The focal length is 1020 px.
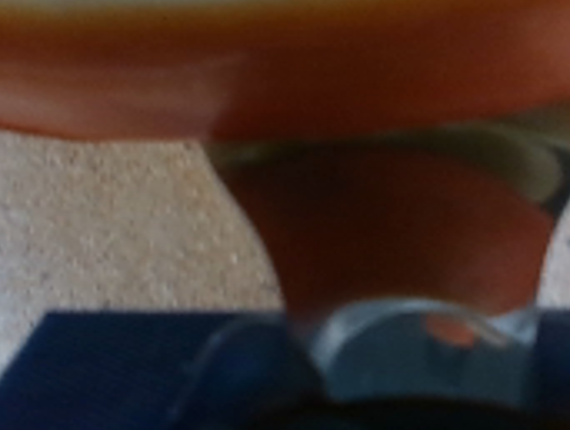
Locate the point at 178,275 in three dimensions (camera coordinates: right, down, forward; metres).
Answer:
(-0.029, 0.016, 0.274)

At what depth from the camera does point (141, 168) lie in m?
0.276

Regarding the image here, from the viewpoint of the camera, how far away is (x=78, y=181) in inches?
10.82

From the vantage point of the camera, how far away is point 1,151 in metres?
0.275

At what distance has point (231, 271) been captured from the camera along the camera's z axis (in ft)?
0.902

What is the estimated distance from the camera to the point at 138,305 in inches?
10.74

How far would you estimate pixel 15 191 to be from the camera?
0.274 meters

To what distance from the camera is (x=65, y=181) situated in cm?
27.5

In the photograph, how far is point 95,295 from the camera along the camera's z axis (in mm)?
272

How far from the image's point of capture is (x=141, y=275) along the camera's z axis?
274 mm
